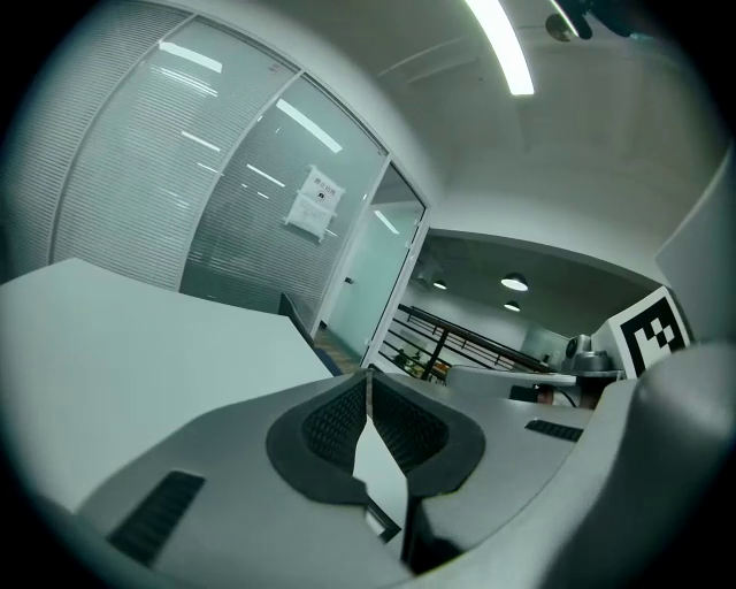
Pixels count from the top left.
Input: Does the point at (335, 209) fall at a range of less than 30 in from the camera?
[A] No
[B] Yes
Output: [A] No
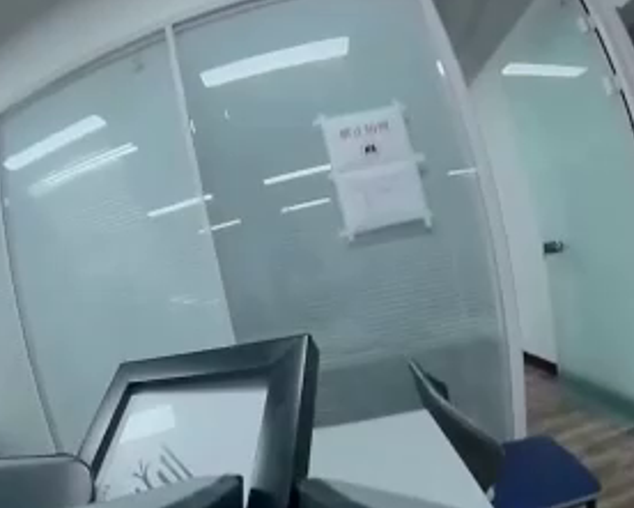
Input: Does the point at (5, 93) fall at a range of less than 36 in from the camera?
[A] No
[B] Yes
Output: [A] No
